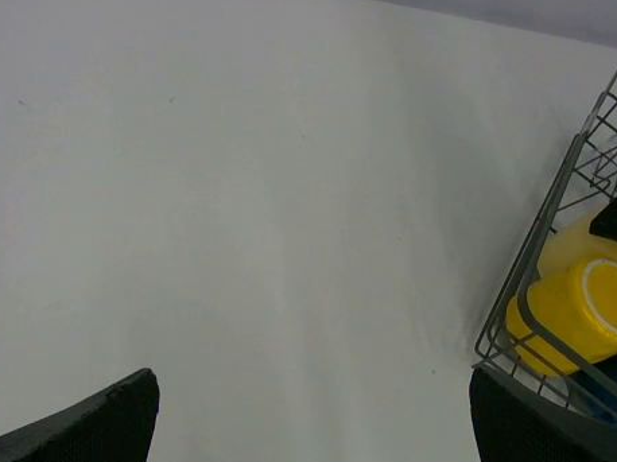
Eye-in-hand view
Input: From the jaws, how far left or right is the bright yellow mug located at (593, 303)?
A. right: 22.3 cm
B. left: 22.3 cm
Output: A. right: 22.3 cm
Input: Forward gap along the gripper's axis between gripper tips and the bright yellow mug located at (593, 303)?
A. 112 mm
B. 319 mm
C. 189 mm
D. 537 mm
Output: C. 189 mm
